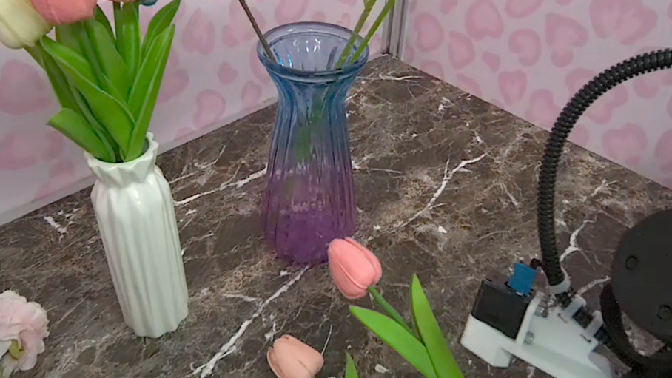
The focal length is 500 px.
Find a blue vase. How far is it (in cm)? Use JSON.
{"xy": [311, 207], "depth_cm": 49.6}
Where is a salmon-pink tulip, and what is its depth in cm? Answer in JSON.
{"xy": [296, 362], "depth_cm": 40.9}
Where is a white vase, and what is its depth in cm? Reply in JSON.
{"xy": [133, 204], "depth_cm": 37.9}
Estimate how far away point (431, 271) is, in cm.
53.7
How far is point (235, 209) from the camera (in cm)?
60.1
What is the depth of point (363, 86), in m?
0.857
